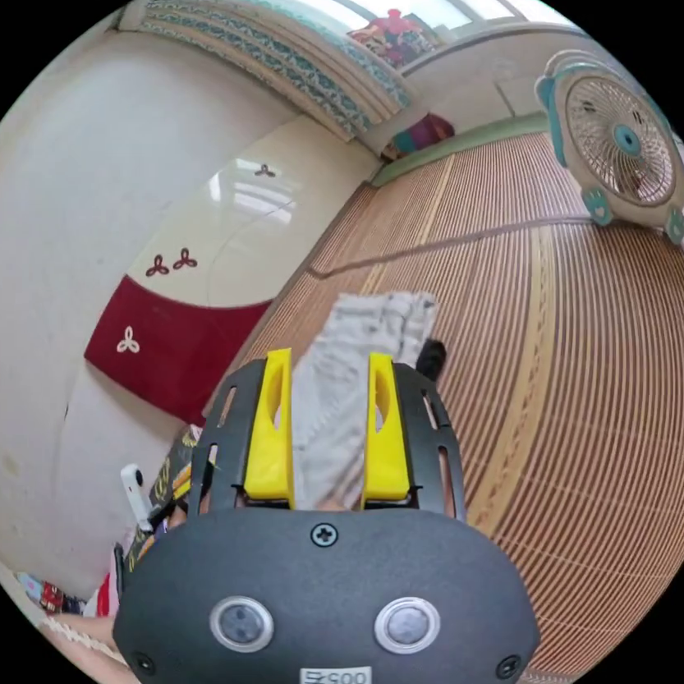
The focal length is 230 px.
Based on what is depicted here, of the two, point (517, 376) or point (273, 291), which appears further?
point (273, 291)

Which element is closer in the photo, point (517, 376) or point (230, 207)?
point (517, 376)

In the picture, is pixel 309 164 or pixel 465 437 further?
pixel 309 164

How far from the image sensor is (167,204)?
639 millimetres

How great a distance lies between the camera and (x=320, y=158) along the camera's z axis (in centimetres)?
98.6

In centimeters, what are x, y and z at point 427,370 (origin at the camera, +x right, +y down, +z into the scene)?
(11.9, 3.8, 30.6)

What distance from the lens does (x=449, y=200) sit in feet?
1.901

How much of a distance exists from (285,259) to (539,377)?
87.4 cm

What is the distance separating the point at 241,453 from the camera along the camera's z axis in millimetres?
63

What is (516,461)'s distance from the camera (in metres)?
0.191

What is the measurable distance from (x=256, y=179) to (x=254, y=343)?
28.05 inches

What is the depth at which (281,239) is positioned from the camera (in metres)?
0.859

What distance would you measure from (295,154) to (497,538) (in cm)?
141.7

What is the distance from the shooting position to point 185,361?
2.179 ft

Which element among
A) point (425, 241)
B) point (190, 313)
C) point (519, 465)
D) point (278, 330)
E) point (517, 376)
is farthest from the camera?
point (278, 330)

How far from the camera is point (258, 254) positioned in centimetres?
80.8

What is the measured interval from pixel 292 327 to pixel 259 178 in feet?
2.241

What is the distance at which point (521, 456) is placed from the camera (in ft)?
0.627

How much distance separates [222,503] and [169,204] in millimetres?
1039

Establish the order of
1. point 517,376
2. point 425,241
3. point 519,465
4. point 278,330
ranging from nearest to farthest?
1. point 519,465
2. point 517,376
3. point 425,241
4. point 278,330

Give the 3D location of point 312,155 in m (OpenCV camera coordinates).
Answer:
(-0.140, -0.960, 0.963)

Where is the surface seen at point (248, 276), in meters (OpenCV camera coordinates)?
(-0.340, -0.245, 0.786)

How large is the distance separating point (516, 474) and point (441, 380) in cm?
16.7
